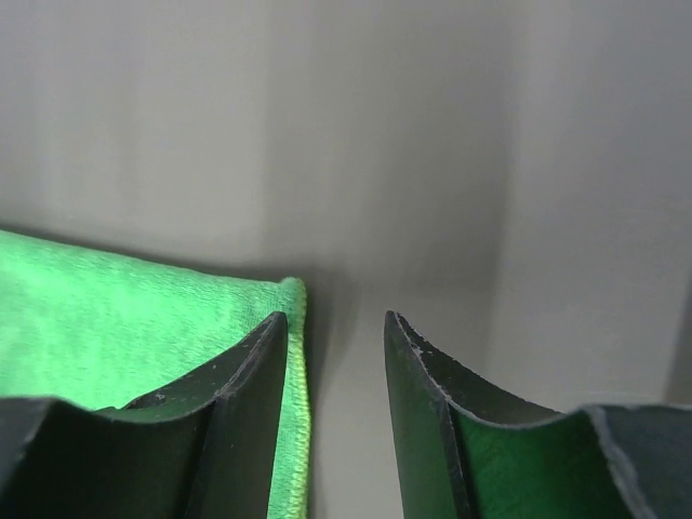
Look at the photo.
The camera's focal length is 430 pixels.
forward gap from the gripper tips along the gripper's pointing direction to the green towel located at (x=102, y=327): 3.4 centimetres
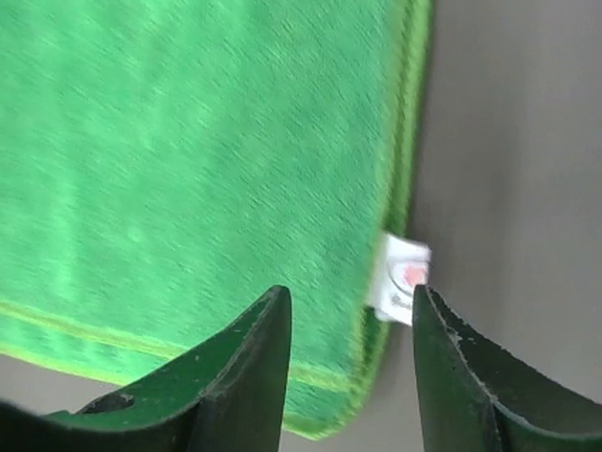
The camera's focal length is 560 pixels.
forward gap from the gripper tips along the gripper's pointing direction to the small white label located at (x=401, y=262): 1.8 centimetres
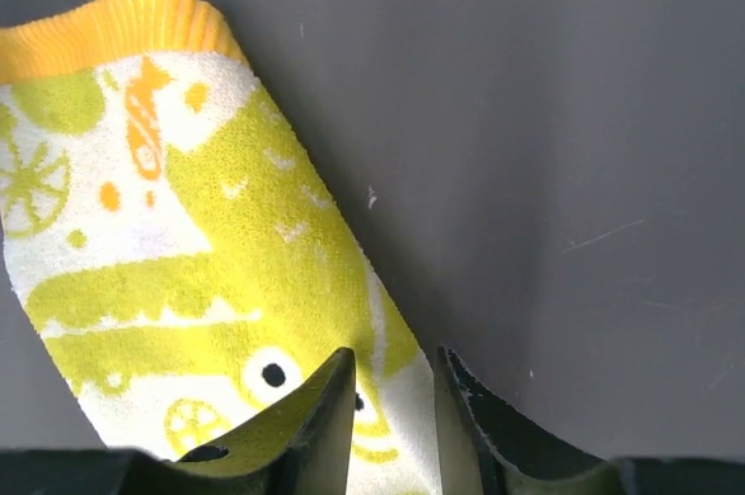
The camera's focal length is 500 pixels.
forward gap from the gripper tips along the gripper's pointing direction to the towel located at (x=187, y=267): 4.3 centimetres
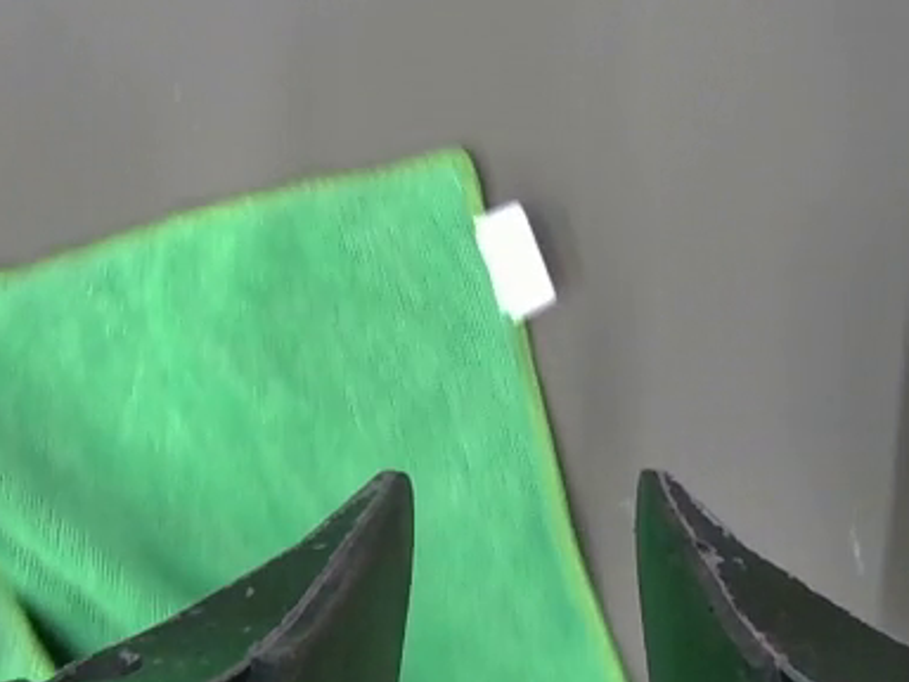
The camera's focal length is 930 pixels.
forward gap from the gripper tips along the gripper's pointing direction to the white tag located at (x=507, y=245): 10.6 centimetres
